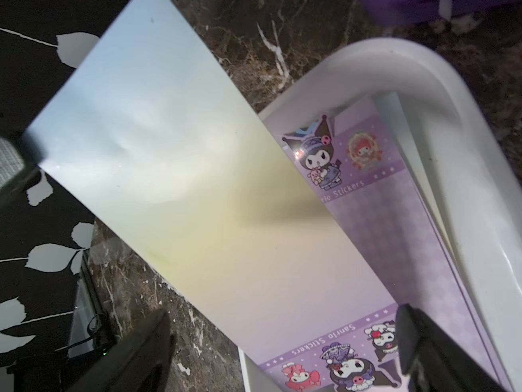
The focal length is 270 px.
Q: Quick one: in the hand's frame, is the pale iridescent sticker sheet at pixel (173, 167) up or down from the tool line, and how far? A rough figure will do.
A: up by 3 cm
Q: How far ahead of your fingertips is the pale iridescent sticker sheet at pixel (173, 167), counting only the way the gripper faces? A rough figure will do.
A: approximately 4 cm
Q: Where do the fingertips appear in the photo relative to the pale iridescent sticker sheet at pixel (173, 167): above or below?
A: below
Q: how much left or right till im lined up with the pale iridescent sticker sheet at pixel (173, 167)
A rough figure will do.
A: left by 5 cm
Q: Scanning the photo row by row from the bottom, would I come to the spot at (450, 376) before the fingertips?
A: yes
